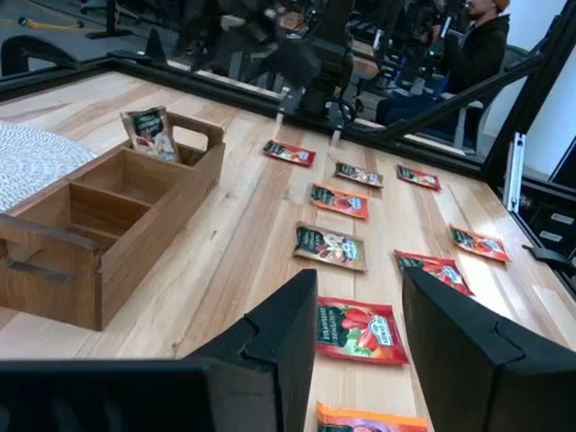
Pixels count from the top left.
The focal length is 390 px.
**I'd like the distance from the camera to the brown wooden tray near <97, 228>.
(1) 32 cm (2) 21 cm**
1

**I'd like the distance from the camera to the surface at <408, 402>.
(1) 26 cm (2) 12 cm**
1

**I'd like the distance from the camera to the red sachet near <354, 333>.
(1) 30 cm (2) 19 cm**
1

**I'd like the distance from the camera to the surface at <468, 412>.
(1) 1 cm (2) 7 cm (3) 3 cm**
2

